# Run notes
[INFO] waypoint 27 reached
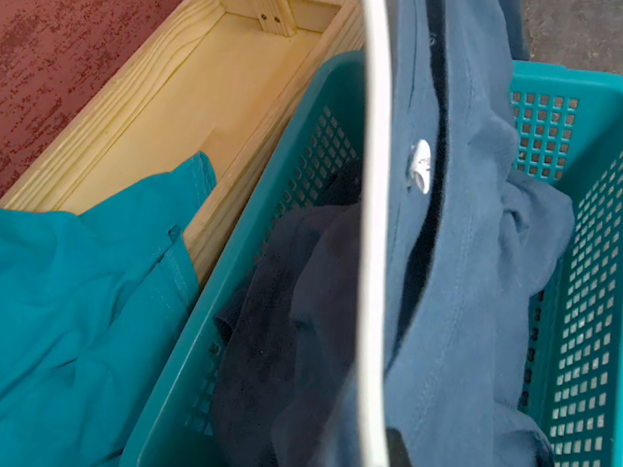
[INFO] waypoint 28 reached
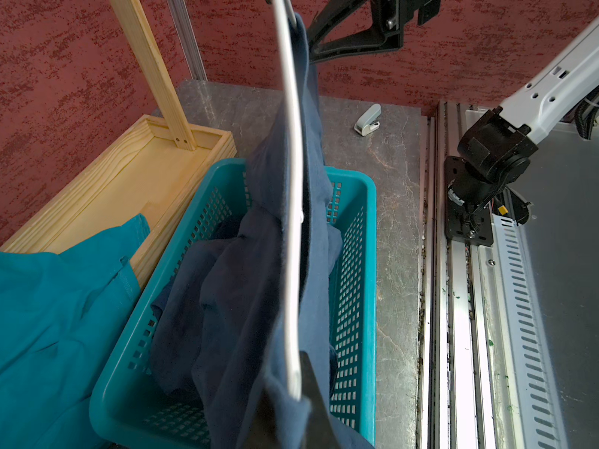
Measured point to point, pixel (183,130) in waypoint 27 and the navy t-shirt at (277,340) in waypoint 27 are 337 mm apart.
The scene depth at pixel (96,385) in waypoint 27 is 381 mm.
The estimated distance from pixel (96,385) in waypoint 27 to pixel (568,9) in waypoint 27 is 580 mm.
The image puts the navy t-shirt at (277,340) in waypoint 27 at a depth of 305 mm.
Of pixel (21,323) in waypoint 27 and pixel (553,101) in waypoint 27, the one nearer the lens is pixel (553,101) in waypoint 27.
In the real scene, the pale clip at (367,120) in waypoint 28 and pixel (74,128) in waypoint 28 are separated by 632 mm, point to point.
